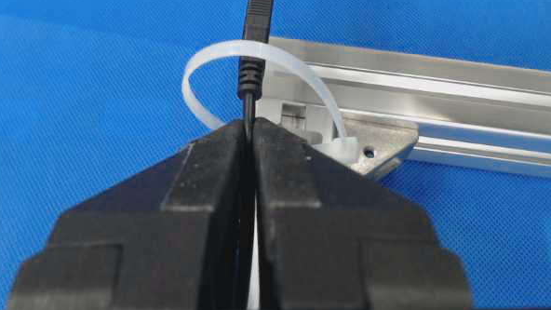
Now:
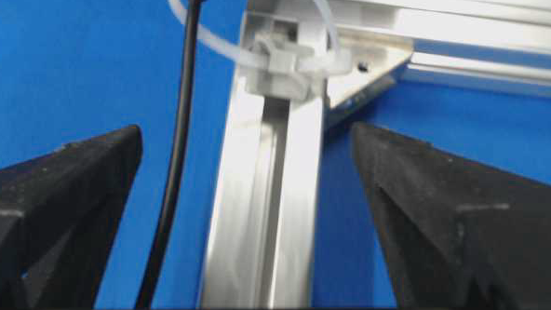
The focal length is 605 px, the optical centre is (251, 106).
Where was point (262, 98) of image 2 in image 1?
hidden
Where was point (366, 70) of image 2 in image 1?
[372, 154]
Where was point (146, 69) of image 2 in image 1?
[161, 149]
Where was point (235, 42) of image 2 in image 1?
hidden
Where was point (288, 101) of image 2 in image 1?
hidden
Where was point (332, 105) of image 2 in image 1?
hidden
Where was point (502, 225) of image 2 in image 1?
on the gripper
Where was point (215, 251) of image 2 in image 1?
out of view
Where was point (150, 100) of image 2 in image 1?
hidden
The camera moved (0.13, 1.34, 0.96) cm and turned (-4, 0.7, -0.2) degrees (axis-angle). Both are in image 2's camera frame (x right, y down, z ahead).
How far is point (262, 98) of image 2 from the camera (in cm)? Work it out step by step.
Match in image 1: hidden, so can't triangulate
Depth ≈ 18.1 cm
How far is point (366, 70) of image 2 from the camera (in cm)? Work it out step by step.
Match in image 1: (372, 154)
Lens distortion: small
Corrected for the turn = (372, 154) rotated by (4, -0.7, 0.2) degrees = (364, 112)
Shift in y = 112 - 70 = 42 px
Pixels from centre = 112 - 106 = 6 px
Depth = (focal length · move down - pixels from centre · move ahead) / shift = (605 · 1.34 - 6 · 0.96) / 42 = (810.7 - 5.76) / 42 = 804.94 / 42 = 19.2 cm
